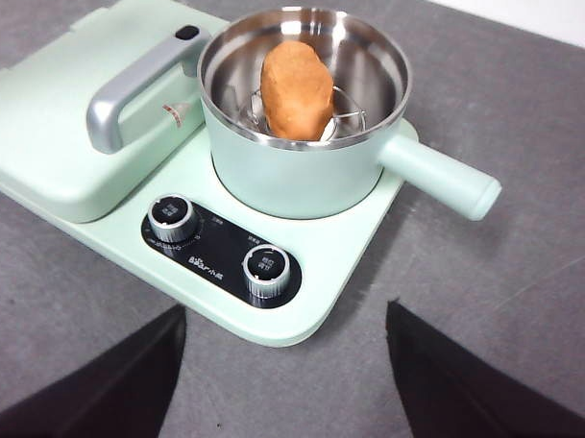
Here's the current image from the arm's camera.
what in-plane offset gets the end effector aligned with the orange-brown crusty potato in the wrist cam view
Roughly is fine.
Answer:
8 mm right, 43 mm up
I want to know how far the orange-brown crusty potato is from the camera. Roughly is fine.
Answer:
308 mm
